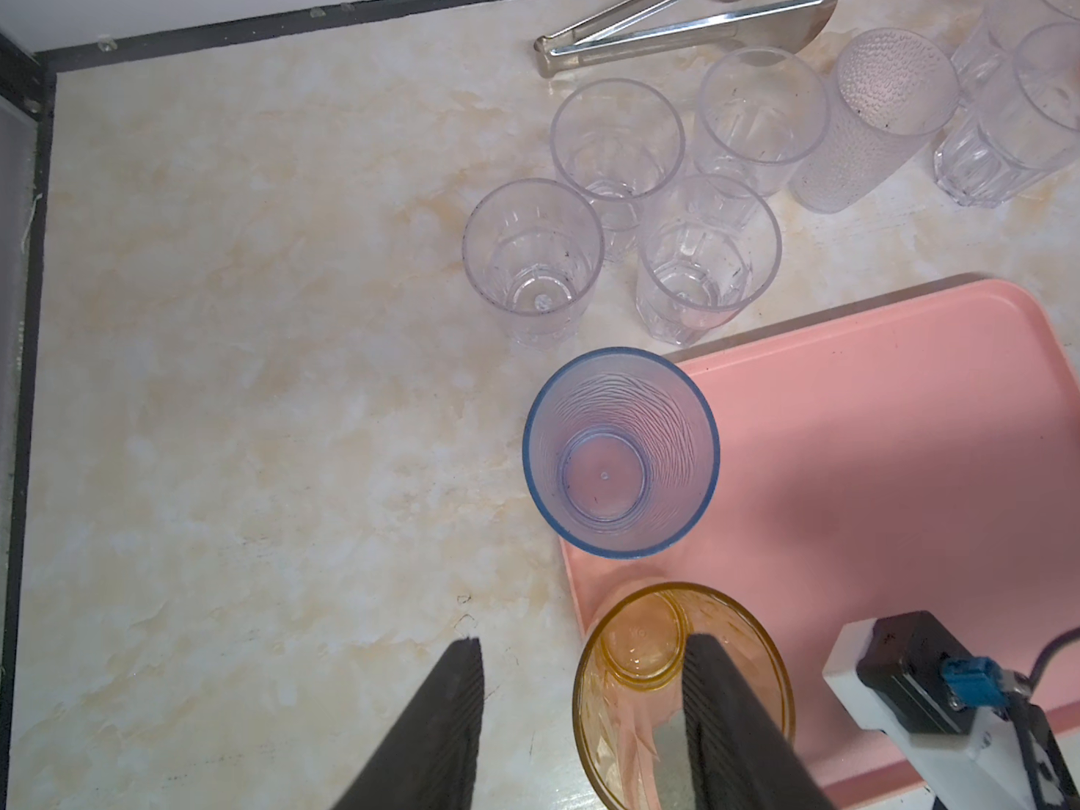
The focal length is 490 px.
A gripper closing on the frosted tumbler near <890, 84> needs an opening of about 6.9 centimeters.
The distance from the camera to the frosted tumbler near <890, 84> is 32.1 centimeters.
